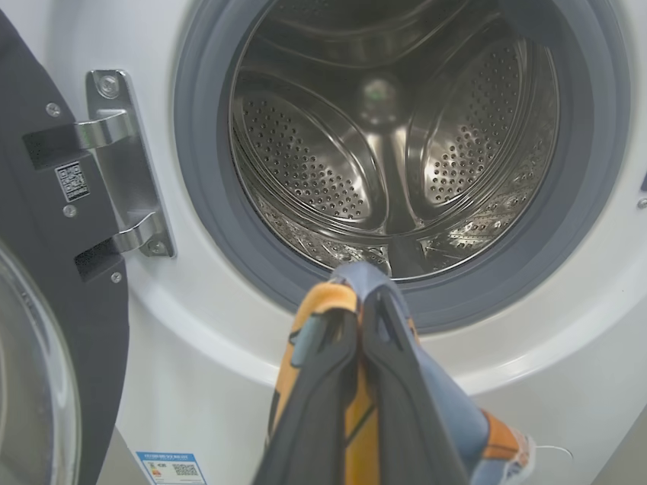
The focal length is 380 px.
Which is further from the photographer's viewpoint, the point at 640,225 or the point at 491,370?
the point at 491,370

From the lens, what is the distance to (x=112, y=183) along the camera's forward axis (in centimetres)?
28.6

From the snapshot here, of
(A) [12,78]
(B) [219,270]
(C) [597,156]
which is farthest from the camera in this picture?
(B) [219,270]

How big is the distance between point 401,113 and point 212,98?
0.412 m

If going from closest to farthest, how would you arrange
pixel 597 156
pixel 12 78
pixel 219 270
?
pixel 12 78, pixel 597 156, pixel 219 270

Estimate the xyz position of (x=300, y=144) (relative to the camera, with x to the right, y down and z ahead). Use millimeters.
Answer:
(-40, -168, 646)

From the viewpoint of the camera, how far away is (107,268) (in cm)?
26.6

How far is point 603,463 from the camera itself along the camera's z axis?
1.424 feet

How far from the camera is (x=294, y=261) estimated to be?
0.387 m

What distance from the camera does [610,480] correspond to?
19.09 inches

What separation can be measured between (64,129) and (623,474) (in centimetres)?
74.6

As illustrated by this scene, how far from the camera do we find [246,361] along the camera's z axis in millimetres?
374

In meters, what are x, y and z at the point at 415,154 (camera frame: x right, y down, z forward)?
(0.159, -0.154, 0.638)

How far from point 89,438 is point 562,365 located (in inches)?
15.45

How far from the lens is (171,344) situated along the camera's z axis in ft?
1.151

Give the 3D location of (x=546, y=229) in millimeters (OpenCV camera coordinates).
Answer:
(196, -11, 311)

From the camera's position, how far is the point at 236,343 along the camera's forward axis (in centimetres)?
37.1

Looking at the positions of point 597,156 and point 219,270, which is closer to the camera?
point 597,156

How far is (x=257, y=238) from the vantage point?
33.8cm

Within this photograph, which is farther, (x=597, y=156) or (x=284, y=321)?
(x=284, y=321)

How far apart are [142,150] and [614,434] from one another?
0.563 m

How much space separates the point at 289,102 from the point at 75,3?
0.394 meters

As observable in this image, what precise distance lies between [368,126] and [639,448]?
65.8 cm
